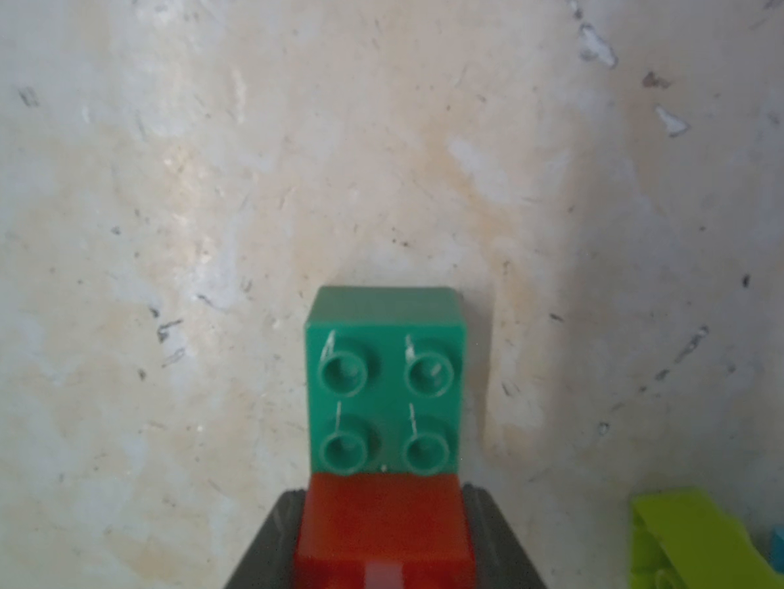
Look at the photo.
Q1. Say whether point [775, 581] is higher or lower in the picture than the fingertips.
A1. lower

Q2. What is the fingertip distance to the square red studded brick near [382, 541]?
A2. 20 mm

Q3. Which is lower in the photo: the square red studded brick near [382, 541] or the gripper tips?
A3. the square red studded brick near [382, 541]

